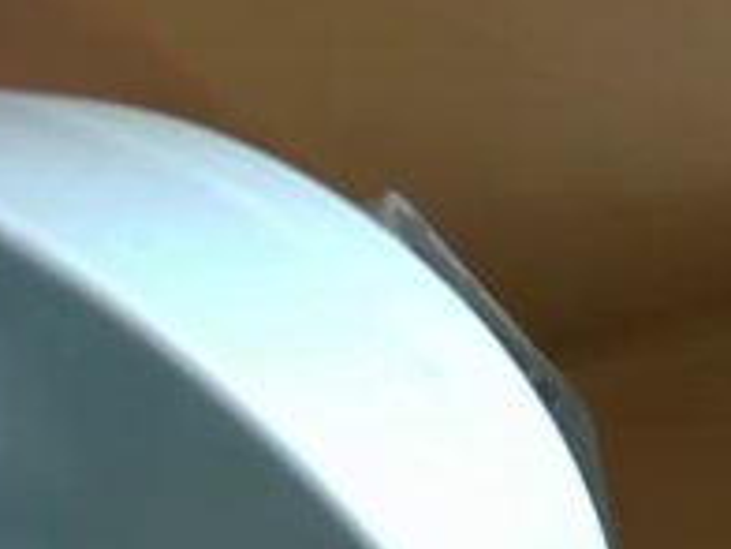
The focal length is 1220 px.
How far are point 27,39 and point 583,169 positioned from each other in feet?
1.511

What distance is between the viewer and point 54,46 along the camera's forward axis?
1.896ft

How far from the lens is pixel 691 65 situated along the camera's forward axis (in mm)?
796

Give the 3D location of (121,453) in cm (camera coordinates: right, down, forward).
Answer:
(-2.5, 1.9, 13.3)

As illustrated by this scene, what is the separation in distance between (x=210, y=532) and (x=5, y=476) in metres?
0.023

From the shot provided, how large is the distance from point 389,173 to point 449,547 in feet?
2.676

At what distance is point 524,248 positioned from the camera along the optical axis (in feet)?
3.338

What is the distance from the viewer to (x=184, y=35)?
2.345 feet

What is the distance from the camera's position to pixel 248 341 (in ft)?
0.253

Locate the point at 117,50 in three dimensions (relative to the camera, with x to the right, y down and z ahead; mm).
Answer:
(-116, -108, 634)

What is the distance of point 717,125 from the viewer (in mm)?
869

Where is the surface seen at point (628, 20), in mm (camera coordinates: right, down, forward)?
(164, -159, 747)

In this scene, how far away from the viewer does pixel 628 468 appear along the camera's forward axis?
120.5 centimetres

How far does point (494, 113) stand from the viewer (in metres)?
0.826

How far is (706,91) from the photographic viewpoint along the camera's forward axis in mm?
826
